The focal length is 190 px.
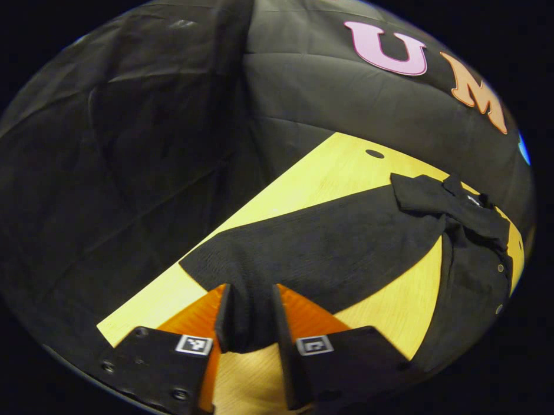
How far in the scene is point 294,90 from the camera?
54.9cm

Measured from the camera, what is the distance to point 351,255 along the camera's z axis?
0.16 m

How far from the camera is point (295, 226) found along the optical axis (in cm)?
18.8

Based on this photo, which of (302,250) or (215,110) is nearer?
(302,250)

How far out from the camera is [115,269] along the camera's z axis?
294mm

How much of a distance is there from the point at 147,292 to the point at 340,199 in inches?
9.43

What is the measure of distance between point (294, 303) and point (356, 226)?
0.12 metres

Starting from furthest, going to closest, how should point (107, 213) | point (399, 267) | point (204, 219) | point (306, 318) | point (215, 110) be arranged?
point (204, 219) > point (215, 110) > point (107, 213) > point (399, 267) > point (306, 318)

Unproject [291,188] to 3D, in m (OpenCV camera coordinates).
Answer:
(0.020, -0.030, 0.253)

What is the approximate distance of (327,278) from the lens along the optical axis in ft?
0.46

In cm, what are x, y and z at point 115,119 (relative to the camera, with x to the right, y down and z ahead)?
(-28.9, -19.1, 20.9)

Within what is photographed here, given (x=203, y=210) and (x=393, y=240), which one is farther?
(x=203, y=210)

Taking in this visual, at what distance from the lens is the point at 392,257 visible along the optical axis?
15.7cm

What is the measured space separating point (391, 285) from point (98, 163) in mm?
464

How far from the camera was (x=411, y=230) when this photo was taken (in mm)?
189

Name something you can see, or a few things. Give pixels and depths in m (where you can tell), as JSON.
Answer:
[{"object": "black button-front garment", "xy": [471, 274]}, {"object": "yellow wooden table", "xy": [325, 173], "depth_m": 0.295}]

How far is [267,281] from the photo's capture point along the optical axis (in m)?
0.14
